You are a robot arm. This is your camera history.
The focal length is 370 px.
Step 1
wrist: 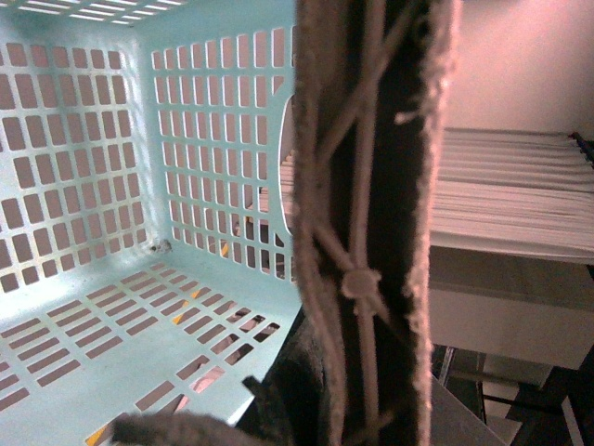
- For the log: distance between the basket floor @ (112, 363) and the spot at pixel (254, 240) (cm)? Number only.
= 13.5
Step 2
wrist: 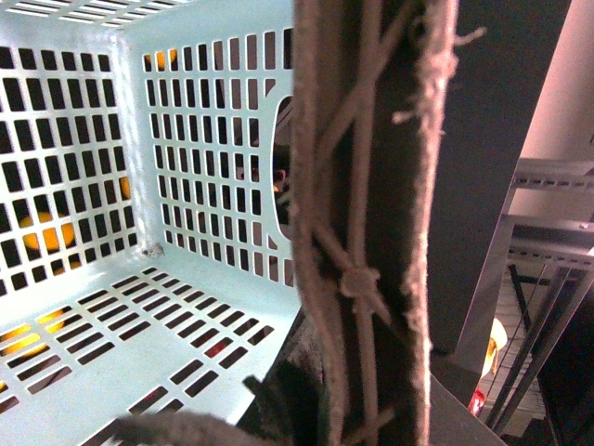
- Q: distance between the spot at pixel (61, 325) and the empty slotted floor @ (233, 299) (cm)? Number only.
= 14.2
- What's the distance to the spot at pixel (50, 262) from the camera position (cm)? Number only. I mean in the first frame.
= 29.4
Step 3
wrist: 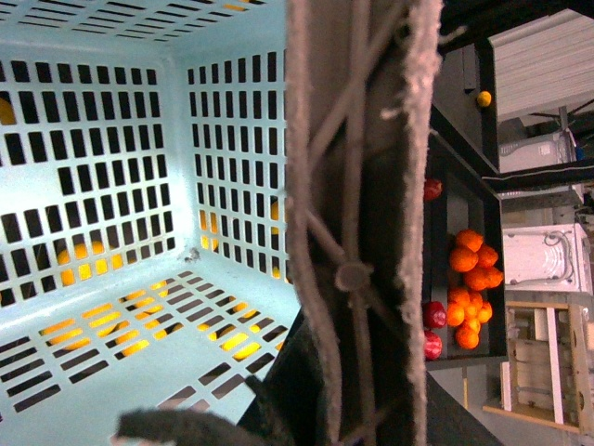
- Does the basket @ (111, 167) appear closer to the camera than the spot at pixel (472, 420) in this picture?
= No
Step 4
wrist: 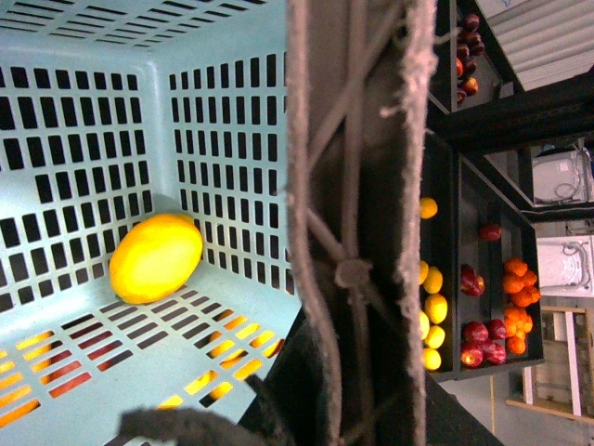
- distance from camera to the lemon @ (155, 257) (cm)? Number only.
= 29.4
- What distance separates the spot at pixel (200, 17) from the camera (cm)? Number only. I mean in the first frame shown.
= 25.9
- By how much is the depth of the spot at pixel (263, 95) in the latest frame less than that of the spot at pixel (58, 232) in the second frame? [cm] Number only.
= 4.6
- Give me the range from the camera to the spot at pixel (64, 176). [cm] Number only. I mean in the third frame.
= 27.3
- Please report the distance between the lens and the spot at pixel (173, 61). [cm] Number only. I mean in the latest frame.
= 28.2
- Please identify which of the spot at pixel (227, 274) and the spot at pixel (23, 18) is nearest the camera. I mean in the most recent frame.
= spot at pixel (23, 18)
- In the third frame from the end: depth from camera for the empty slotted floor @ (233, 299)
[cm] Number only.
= 31.5
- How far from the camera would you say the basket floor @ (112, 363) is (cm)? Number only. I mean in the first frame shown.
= 25.3
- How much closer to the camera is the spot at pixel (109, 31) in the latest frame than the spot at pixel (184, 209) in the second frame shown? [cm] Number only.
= 11.0
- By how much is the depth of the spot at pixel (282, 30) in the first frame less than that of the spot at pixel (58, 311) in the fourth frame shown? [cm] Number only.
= 3.7
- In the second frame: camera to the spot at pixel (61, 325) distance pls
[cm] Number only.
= 30.2
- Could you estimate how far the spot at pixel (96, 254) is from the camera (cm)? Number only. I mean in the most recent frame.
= 29.6
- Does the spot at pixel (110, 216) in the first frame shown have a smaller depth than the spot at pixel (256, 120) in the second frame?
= No
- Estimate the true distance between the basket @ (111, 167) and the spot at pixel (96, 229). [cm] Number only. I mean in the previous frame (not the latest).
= 5.1
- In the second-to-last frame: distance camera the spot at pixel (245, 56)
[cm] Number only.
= 26.4
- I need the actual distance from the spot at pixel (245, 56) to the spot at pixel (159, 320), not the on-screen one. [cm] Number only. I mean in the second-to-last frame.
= 25.4
